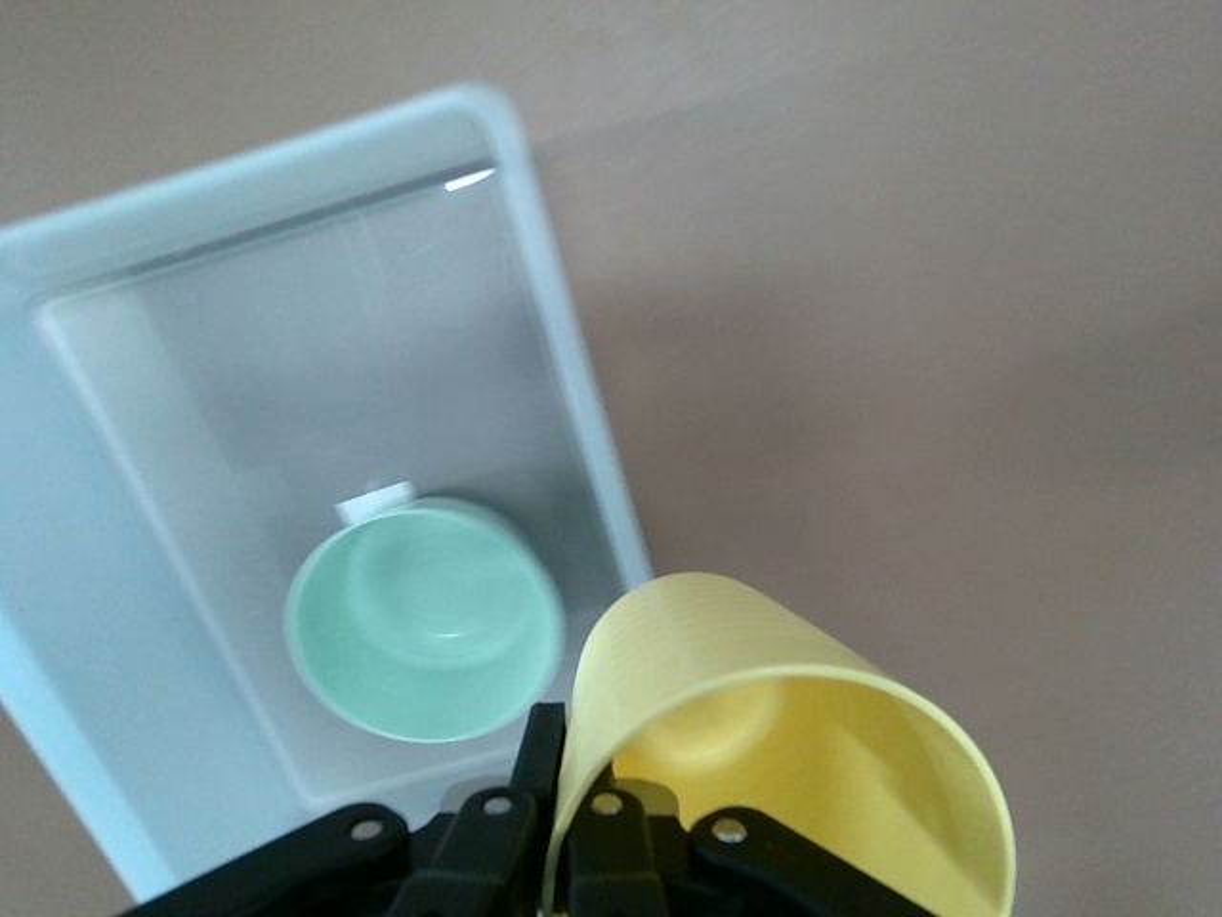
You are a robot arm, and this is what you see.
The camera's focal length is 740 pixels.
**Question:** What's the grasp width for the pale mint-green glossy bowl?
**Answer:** My estimate is 120 millimeters.

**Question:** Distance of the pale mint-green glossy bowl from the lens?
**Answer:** That's 390 millimeters.

